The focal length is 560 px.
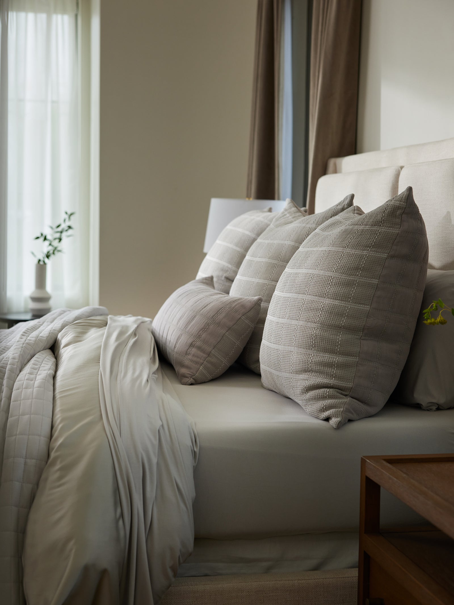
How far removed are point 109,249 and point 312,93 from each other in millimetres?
1767

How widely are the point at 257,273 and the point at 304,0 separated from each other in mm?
2148

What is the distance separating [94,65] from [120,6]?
1.72ft

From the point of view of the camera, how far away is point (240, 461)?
1.24 meters

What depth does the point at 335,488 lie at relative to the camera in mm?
1262

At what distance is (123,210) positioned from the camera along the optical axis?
3.93m

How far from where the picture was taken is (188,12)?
3857mm

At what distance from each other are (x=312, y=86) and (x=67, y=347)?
1959 millimetres

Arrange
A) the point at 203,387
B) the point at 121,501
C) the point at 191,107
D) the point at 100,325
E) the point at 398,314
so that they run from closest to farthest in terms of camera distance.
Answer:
the point at 121,501 < the point at 398,314 < the point at 203,387 < the point at 100,325 < the point at 191,107

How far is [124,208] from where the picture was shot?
3.93m

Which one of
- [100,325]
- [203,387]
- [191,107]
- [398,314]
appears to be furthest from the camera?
[191,107]

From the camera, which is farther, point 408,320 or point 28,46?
point 28,46

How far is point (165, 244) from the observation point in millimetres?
4004

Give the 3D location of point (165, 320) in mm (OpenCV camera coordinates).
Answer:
(-212, 60, 1932)

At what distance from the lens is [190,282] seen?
216 cm

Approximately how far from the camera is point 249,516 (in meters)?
1.23

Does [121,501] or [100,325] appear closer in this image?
[121,501]

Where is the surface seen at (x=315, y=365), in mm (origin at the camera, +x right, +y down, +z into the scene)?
(209, 148, 1323)

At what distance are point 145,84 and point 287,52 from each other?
104 cm

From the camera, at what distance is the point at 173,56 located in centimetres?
387

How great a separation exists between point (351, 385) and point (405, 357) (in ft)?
0.57

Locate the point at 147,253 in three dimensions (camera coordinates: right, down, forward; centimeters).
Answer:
(-56, -35, 398)

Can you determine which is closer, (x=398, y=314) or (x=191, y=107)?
(x=398, y=314)
